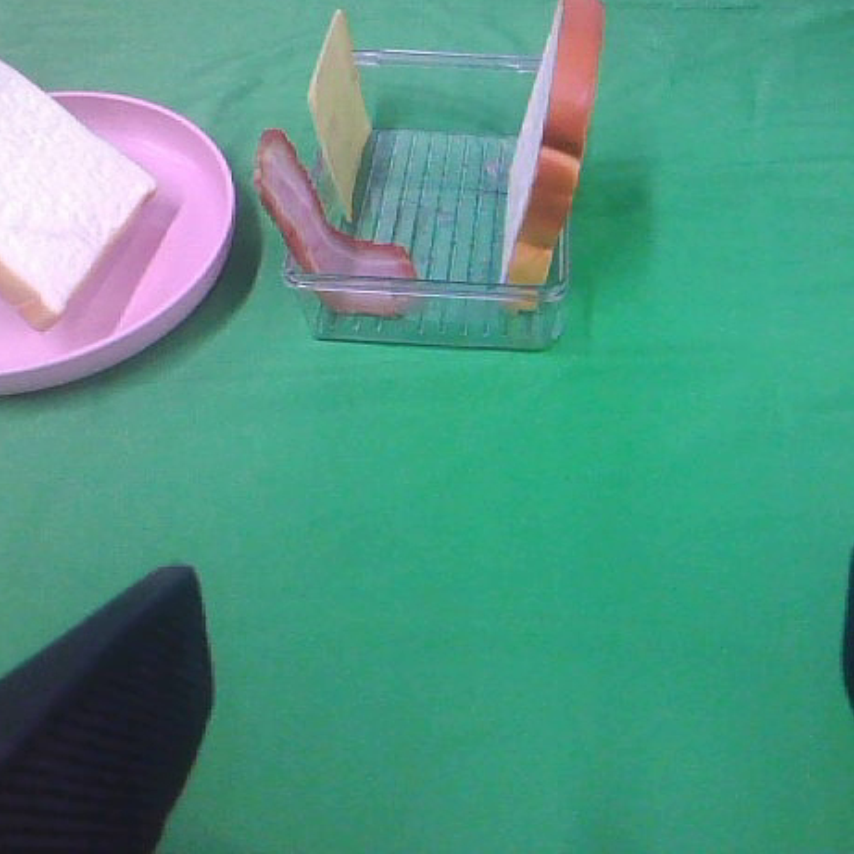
Q1. What's the along-axis gap between the gripper tips and the reddish bacon strip?
A1. Around 13.5 inches.

Q2. How far to go forward till I'm level with the bread at (x=28, y=197)?
A2. Around 13.6 inches.

Q3. How far should the hand move laterally to line up with the reddish bacon strip?
A3. Left: 3.4 inches.

Q4. what sideways move puts the gripper in line with the bread at (x=28, y=197)?
A4. Left: 8.7 inches.

